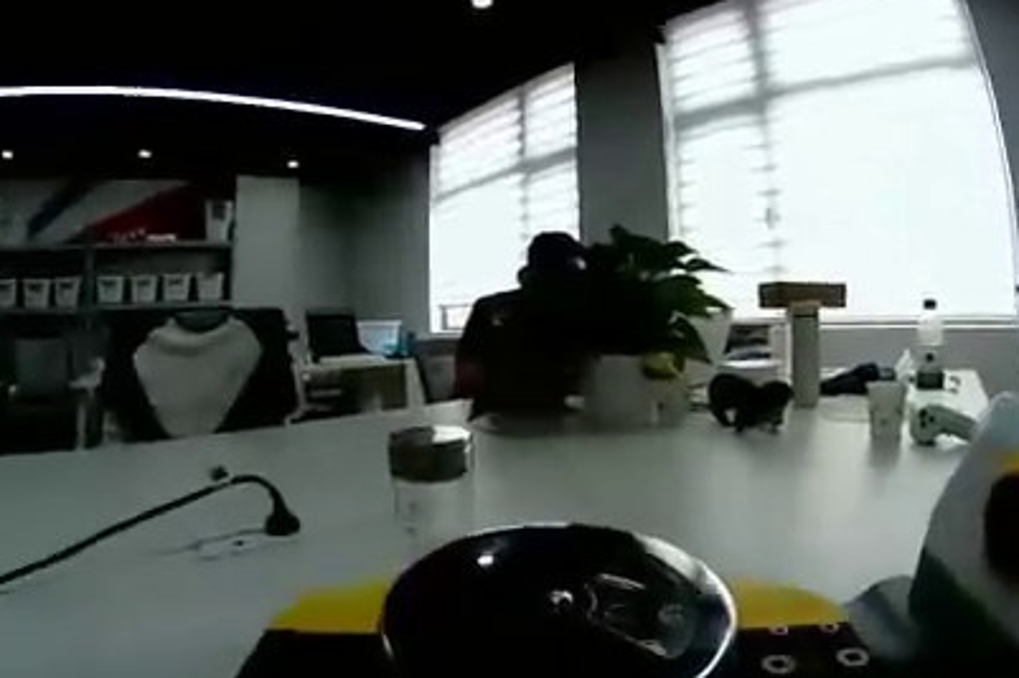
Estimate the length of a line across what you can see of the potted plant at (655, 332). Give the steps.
Actual span: about 31.3 cm
Edges: (655, 239), (655, 415)
Span in the image = 415 - 239 = 176 px
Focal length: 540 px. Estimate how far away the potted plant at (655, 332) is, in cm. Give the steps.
Distance = focal length * actual span / span in the image = 540 * 31.3 / 176 = 96.0 cm
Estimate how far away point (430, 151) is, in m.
4.328
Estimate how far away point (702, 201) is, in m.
2.653
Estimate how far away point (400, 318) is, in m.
4.716
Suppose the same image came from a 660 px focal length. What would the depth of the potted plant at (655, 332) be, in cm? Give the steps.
Distance = focal length * actual span / span in the image = 660 * 31.3 / 176 = 117.4 cm
